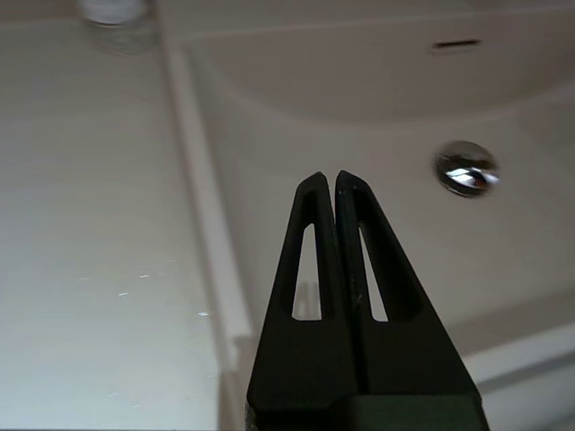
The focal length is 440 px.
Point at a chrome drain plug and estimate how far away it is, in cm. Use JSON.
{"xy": [464, 164], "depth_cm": 47.6}
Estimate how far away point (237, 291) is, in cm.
26.4
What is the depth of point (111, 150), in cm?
37.6
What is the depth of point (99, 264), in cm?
31.7
